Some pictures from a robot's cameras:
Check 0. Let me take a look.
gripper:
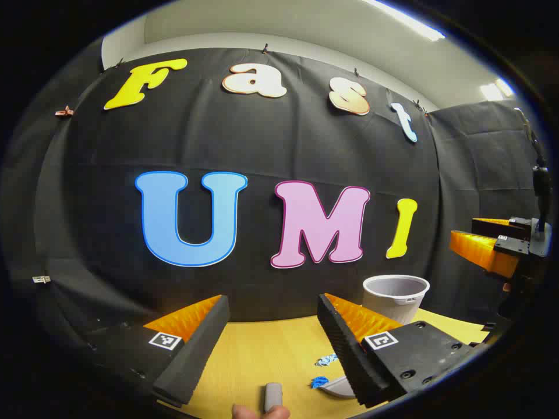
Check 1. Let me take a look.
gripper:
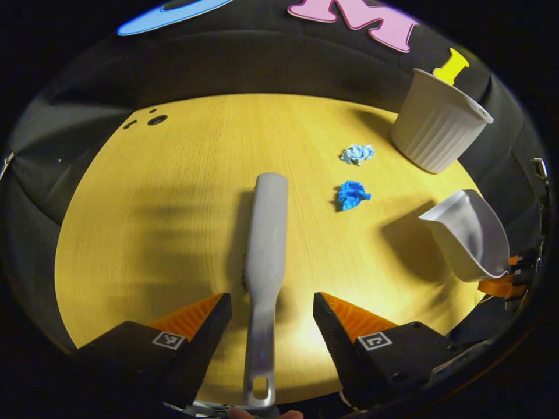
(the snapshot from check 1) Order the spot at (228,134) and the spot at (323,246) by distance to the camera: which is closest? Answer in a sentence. The spot at (323,246) sits closer.
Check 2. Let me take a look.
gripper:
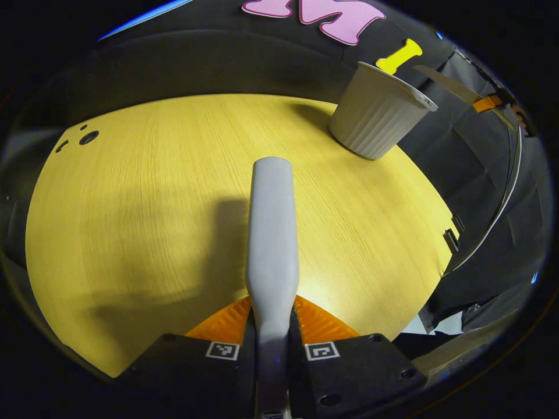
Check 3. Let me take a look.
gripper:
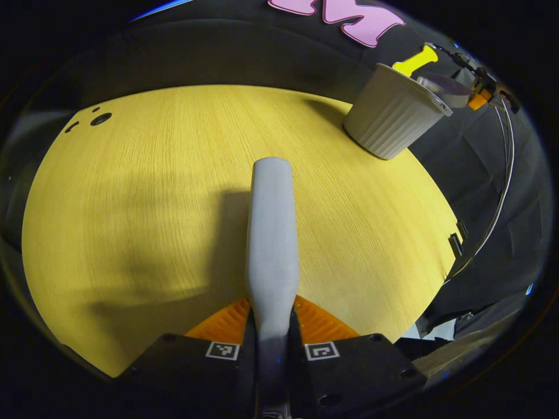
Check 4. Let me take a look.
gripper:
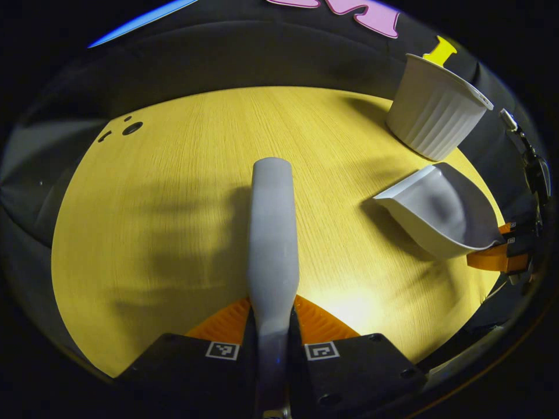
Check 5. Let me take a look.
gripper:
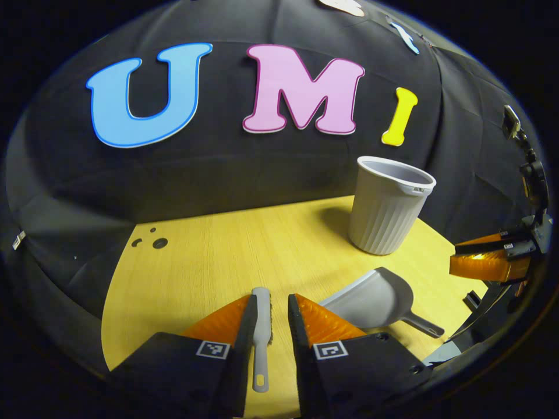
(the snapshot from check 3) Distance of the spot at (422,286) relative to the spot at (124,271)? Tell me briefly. Straight line: 0.444 m.
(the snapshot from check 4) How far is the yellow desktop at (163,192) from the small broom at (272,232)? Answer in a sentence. I get 0.166 m.
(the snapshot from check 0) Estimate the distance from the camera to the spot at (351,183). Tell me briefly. 0.515 m.
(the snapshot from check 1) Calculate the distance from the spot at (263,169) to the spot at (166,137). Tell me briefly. About 0.212 m, straight-line.
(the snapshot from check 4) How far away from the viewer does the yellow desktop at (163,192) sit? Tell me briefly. 0.199 m from the camera.
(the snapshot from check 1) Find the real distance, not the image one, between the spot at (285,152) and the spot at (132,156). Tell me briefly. About 0.283 m, straight-line.
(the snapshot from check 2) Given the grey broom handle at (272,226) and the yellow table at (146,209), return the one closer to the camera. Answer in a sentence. That's the grey broom handle.
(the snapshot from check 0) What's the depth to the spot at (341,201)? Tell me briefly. Estimated at 0.510 m.
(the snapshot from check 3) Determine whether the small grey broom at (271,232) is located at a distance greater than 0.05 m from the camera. Yes
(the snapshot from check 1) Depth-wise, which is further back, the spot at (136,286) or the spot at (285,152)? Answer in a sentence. The spot at (285,152) is farther.
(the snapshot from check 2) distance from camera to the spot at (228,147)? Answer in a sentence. Its depth is about 0.276 m.
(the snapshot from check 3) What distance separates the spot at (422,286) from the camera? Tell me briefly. 0.239 m or so.
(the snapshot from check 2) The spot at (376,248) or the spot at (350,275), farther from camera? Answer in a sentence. The spot at (376,248) is deeper.
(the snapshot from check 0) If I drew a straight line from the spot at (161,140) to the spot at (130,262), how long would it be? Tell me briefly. Close to 0.390 m.
